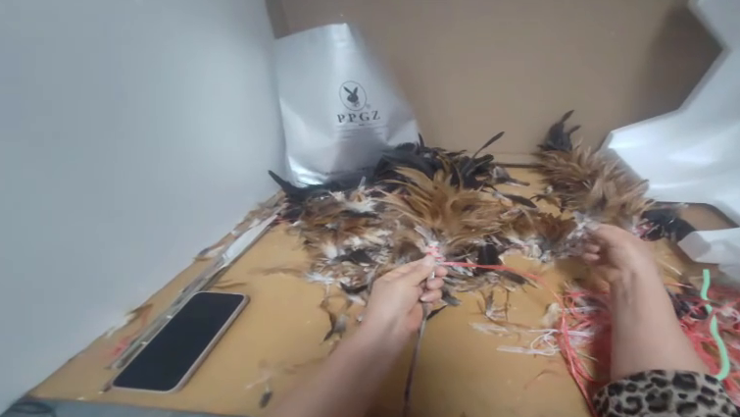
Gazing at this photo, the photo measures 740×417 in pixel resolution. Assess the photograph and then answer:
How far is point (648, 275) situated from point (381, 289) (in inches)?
11.73

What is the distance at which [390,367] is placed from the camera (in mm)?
266

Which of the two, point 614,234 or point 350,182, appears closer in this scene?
point 614,234

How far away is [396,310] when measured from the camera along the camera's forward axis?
281 mm

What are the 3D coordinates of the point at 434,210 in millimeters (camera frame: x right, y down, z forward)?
(70, 4, 330)

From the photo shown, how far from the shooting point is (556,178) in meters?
0.62

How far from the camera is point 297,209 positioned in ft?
2.25

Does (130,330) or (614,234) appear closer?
(614,234)

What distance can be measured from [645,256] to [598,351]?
16.7cm

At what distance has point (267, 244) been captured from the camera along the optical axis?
606 millimetres

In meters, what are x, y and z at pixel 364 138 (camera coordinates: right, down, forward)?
(-0.002, -0.174, 0.652)

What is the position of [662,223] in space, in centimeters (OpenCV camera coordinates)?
(55.3, 3.1, 48.7)

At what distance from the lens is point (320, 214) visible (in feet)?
1.96

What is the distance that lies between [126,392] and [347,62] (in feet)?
2.16

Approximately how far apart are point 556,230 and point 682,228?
0.27 m

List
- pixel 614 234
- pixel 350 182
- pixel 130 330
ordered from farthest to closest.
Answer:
pixel 350 182 > pixel 130 330 > pixel 614 234

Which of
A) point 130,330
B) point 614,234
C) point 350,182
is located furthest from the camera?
point 350,182

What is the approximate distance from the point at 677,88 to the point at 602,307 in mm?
687

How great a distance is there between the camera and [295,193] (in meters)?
0.69

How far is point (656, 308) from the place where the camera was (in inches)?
10.06

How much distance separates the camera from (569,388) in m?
0.27

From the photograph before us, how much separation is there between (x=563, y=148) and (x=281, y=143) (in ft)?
2.07
